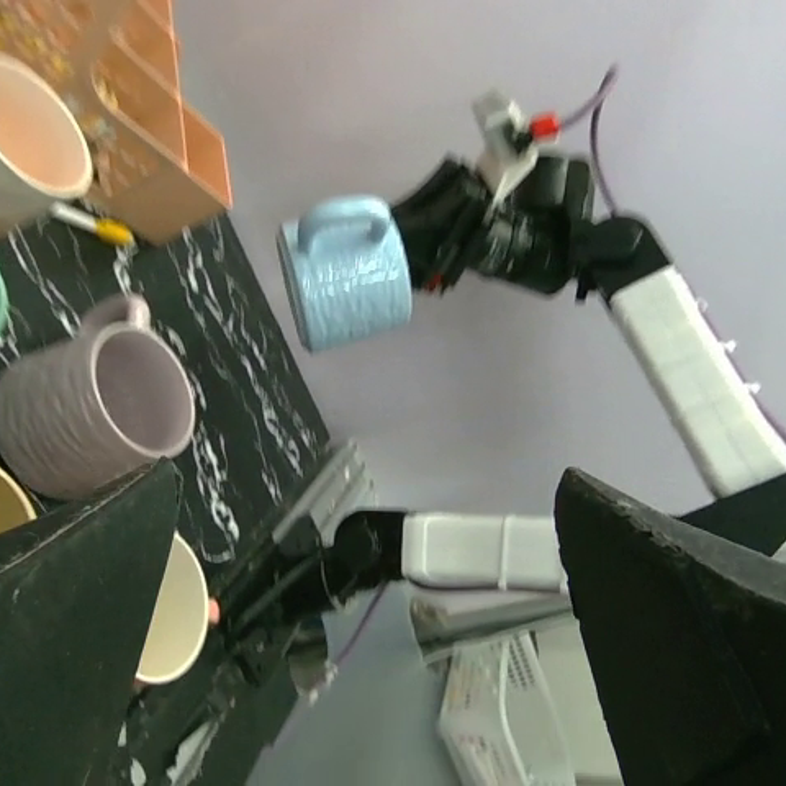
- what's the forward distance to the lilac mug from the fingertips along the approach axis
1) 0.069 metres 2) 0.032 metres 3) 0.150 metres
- 3
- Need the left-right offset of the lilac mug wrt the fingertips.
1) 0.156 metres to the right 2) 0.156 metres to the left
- 2
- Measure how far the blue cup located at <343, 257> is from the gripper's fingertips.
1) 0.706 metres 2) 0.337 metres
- 2
